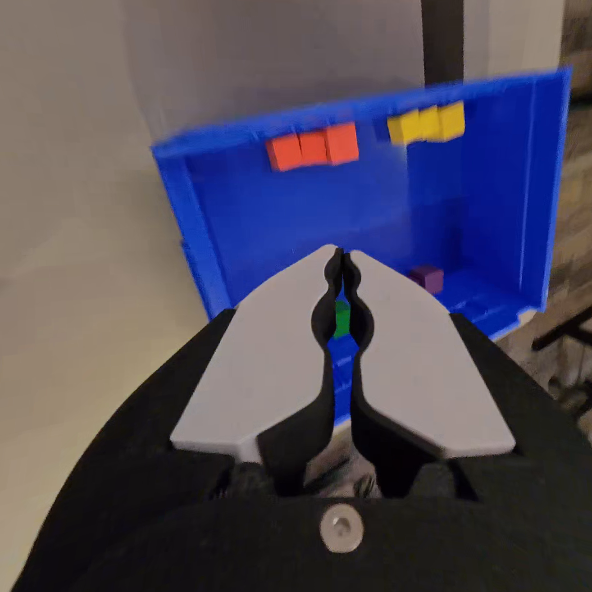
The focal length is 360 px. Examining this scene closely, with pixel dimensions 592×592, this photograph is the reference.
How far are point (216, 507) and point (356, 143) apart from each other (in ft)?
0.907

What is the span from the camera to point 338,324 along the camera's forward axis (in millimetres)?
342

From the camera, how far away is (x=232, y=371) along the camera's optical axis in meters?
0.082

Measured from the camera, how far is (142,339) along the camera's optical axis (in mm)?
307

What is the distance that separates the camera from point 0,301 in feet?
0.865

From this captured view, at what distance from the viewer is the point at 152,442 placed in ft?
0.231

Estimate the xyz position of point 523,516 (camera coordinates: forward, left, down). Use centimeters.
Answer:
(5.3, -3.5, 3.3)

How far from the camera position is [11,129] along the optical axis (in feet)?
0.757

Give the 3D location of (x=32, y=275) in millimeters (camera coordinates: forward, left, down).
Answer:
(264, 171, -16)

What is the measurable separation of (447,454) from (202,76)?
0.275 meters

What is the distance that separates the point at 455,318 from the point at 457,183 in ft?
1.070

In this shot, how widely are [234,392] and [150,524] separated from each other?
25 millimetres

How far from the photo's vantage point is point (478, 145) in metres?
0.323

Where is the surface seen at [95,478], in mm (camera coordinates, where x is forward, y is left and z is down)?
(66, 32, 29)

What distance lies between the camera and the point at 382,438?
0.070 m

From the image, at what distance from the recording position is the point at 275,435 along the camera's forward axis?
0.069 metres
